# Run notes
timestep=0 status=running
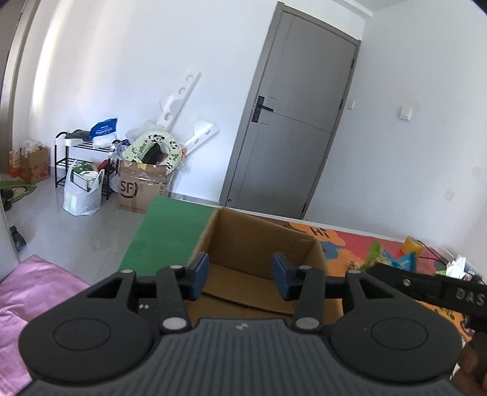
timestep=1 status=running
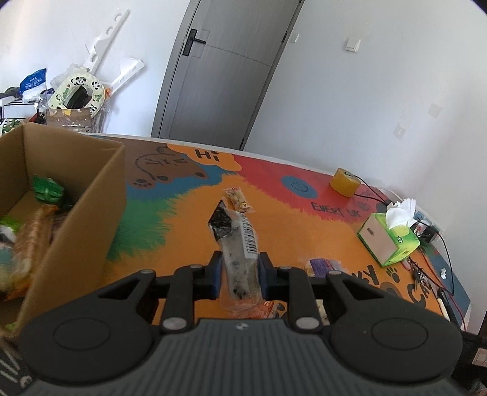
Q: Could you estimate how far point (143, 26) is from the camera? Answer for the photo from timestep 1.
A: 3.8 ft
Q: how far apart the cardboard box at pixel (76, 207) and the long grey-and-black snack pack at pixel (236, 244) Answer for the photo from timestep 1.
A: 0.4 ft
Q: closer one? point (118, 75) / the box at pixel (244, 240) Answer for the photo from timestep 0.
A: the box at pixel (244, 240)
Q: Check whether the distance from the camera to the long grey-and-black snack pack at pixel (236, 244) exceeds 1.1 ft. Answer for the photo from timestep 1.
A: no
